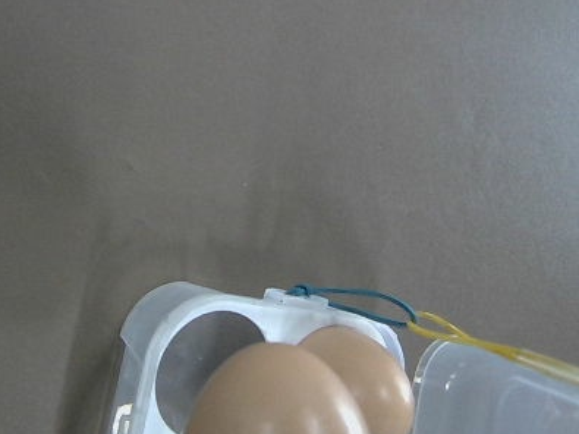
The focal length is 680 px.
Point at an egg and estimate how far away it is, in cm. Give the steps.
Location: (274, 412)
Edges: (194, 409), (358, 409)
Size in the image = 358 − 194 = 164 px
Actual size ≈ 3.8 cm
Distance = focal length × actual size ÷ size in the image = 680 × 3.8 ÷ 164 = 15.8 cm
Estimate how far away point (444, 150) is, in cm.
31.4
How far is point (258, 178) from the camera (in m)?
0.270
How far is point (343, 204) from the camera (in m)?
0.288
